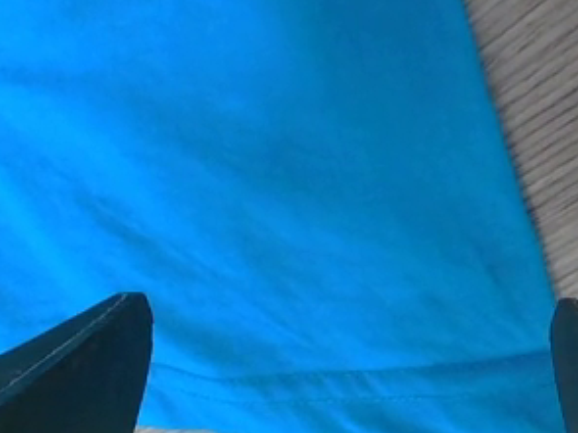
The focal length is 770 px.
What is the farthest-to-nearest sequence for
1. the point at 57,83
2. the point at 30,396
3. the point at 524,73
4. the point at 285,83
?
the point at 57,83 → the point at 285,83 → the point at 524,73 → the point at 30,396

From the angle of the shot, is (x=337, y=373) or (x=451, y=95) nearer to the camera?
(x=451, y=95)

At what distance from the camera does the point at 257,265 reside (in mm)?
189

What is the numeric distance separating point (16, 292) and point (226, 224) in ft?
0.24

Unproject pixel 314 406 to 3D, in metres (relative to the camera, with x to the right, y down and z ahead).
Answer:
(0.007, 0.048, 0.194)

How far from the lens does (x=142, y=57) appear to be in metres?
0.18

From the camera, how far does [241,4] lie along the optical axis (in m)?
0.17

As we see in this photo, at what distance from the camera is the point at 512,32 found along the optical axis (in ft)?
0.49

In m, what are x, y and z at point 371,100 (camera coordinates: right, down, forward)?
(0.018, -0.025, 0.163)

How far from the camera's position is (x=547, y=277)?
161 millimetres

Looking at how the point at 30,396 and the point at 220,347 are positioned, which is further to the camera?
the point at 220,347

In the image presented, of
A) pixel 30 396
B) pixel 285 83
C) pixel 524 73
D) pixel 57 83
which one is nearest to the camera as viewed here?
pixel 30 396

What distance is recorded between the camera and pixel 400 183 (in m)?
0.17

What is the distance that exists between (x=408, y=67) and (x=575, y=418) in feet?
0.25

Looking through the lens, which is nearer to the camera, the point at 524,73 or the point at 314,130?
the point at 524,73

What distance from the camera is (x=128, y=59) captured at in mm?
183

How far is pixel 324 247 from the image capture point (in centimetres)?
18.0

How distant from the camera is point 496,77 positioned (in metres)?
0.15

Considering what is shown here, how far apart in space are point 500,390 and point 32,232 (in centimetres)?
12.9

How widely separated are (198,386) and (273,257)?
1.83 inches

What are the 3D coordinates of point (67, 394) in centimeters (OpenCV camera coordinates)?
(-3.2, 2.6, 11.3)

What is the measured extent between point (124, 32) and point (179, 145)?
2.9 centimetres

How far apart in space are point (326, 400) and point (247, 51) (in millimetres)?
87
